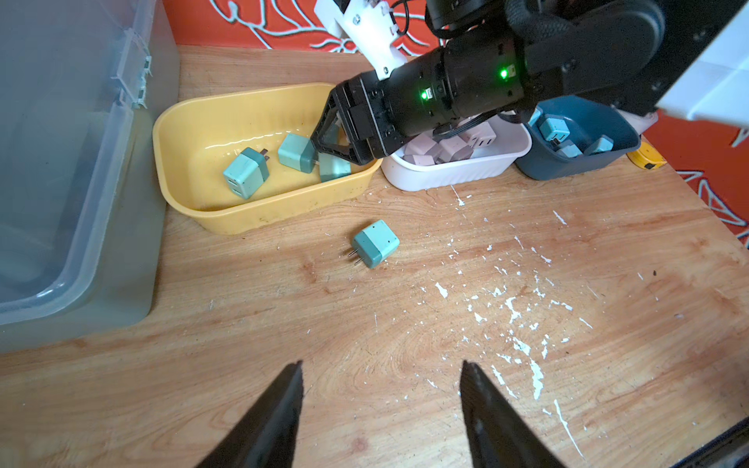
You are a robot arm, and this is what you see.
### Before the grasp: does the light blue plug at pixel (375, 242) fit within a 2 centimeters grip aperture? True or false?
False.

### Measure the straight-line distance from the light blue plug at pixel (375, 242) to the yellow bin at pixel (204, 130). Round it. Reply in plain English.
The Euclidean distance from the light blue plug at pixel (375, 242) to the yellow bin at pixel (204, 130) measures 26 centimeters.

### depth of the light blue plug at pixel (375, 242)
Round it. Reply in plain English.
From where the picture was taken, the light blue plug at pixel (375, 242) is about 31 centimeters away.

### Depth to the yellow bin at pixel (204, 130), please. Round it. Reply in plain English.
The camera is separated from the yellow bin at pixel (204, 130) by 34 centimeters.

